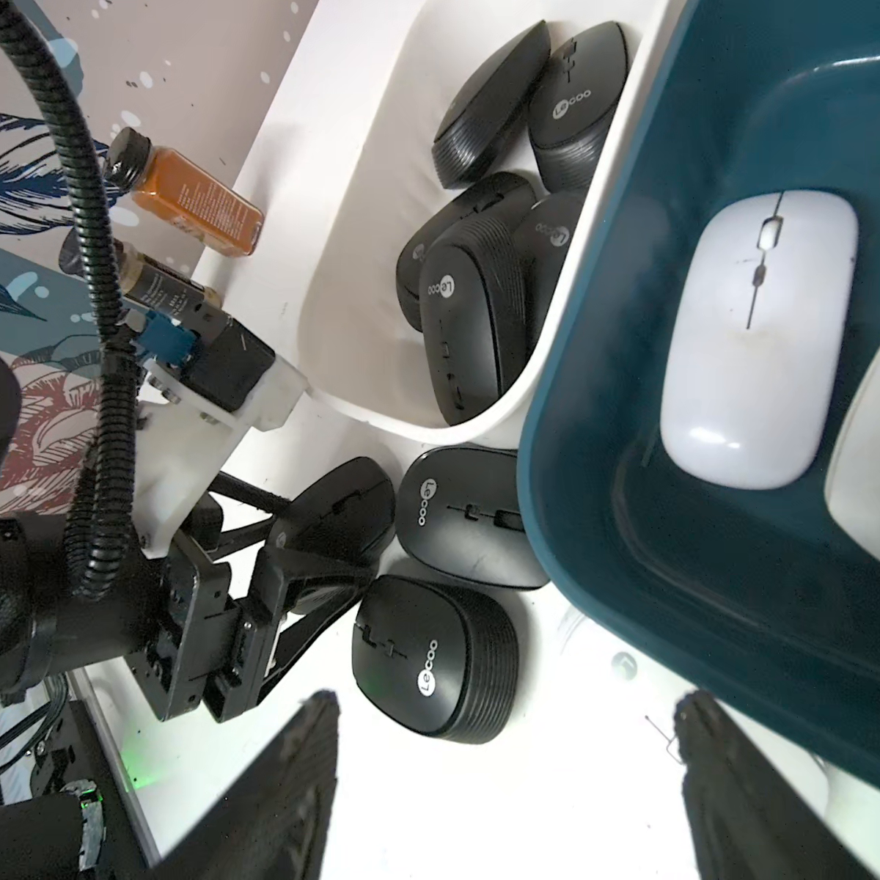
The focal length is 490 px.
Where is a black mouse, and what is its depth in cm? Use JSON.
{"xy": [456, 499], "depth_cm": 22.7}
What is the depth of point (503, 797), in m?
0.21
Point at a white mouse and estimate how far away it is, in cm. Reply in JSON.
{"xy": [754, 350], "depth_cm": 17.7}
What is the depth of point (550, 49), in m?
0.28
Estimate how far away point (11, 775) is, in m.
0.40
